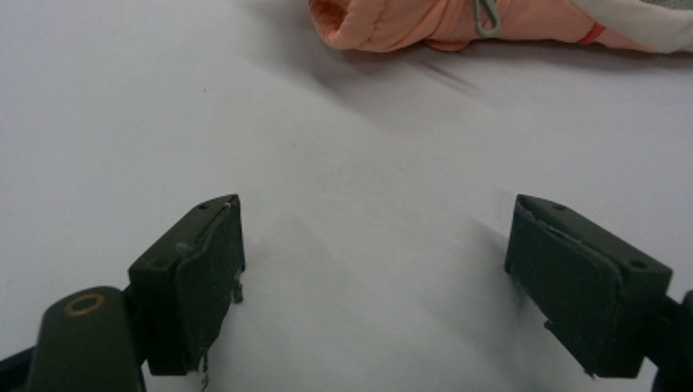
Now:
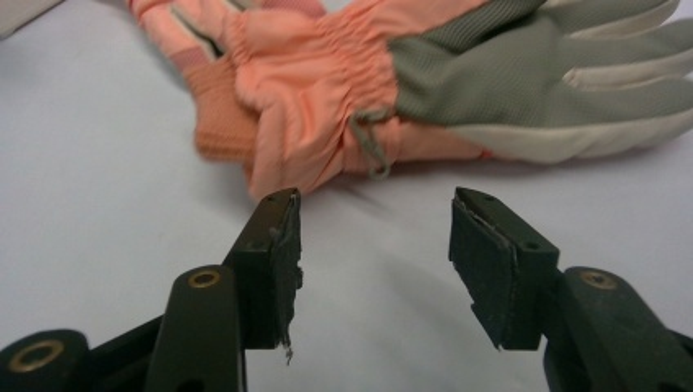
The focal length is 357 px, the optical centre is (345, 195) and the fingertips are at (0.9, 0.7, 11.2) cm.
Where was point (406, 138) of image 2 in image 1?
out of view
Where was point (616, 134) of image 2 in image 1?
out of view
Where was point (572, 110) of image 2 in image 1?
out of view
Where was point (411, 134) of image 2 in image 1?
out of view
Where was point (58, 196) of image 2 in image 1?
[69, 44]
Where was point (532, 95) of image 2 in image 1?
out of view
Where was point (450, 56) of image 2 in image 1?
out of view
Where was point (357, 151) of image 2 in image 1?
[459, 4]
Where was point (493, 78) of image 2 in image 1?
out of view
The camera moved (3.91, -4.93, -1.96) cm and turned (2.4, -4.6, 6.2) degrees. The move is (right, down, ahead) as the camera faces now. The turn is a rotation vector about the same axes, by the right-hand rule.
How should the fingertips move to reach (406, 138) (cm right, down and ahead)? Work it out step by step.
Match in image 1: out of view, so can't triangulate
Estimated depth ≈ 14.2 cm
Right of the camera = (x - centre x) * depth / focal length = (406 - 345) * 14.2 / 357 = 2.4 cm
Down from the camera = (y - centre y) * depth / focal length = (138 - 195) * 14.2 / 357 = -2.3 cm
From the fingertips = (right, down, depth) - fingertips = (2.4, -2.3, 14.2) - (0.9, 0.7, 11.2) = (1.5, -3.0, 3.0) cm
Between the fingers? no
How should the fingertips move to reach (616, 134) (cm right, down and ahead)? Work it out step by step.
Match in image 1: out of view, so can't triangulate
Estimated depth ≈ 14.1 cm
Right of the camera = (x - centre x) * depth / focal length = (616 - 345) * 14.1 / 357 = 10.7 cm
Down from the camera = (y - centre y) * depth / focal length = (134 - 195) * 14.1 / 357 = -2.4 cm
From the fingertips = (right, down, depth) - fingertips = (10.7, -2.4, 14.1) - (0.9, 0.7, 11.2) = (9.8, -3.1, 2.9) cm
Between the fingers? no
